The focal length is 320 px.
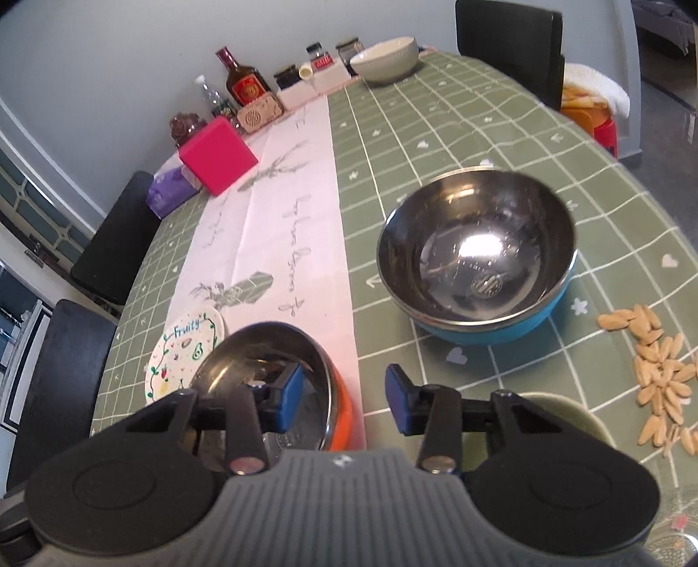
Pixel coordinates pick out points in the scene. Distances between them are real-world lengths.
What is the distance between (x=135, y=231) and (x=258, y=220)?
454 millimetres

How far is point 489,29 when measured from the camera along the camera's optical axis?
40.8 cm

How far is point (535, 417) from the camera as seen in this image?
0.072 meters

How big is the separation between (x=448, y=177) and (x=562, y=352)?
146mm

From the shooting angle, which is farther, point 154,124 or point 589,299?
point 154,124

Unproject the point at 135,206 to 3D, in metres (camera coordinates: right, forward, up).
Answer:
(-0.544, 0.708, 0.227)

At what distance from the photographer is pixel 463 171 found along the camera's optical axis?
21.2 cm

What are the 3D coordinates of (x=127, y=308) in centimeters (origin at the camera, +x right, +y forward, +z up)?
(-42.6, 54.2, -3.0)

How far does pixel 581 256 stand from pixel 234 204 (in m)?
0.517

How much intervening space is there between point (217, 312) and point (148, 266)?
0.366 meters

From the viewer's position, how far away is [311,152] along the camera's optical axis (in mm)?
515

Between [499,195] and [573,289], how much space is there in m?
0.088

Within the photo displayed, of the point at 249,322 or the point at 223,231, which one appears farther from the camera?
the point at 223,231

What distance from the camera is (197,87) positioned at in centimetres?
72.4

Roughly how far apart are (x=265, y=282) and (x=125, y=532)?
13.35 inches

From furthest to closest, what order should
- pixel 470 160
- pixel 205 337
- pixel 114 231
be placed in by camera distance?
pixel 114 231
pixel 205 337
pixel 470 160

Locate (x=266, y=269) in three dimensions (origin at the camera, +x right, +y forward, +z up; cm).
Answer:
(-9.2, 37.8, 2.8)

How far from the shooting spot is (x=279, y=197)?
46.7 cm

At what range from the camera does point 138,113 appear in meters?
0.739

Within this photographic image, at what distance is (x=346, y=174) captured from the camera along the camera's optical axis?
420mm

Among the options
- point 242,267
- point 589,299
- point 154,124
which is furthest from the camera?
point 154,124

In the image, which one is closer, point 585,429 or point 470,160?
point 585,429

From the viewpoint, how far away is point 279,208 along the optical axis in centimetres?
44.7
